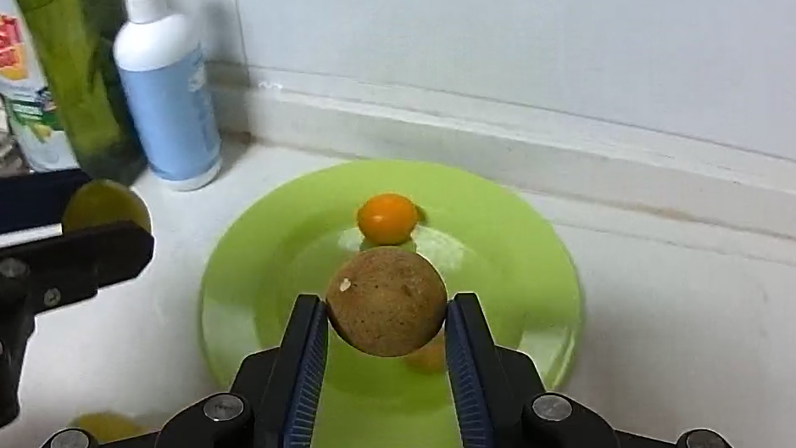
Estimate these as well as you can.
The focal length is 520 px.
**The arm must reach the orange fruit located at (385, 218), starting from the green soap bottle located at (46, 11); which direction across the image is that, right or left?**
right

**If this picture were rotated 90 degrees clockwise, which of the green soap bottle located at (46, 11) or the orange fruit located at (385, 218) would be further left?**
the orange fruit

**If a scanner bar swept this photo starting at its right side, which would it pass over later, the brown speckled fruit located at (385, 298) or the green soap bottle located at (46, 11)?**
the green soap bottle

